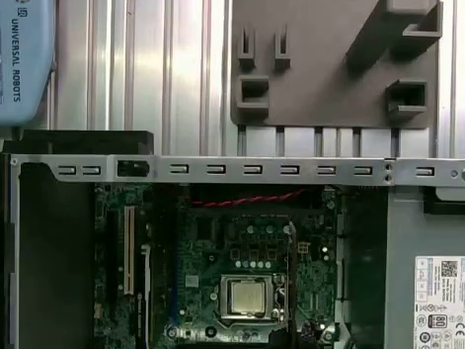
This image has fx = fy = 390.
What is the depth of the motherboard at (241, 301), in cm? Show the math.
Physical span: about 24.1 cm
Edge pixels: (95, 298), (335, 303)
Span in the image = sqrt((335 - 95)^2 + (303 - 298)^2) = 240 px
Depth = focal length * physical span / span in the image = 390 * 24.1 / 240 = 39.2 cm
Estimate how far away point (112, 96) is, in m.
0.404
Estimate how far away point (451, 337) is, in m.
0.250
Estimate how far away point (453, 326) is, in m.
0.250
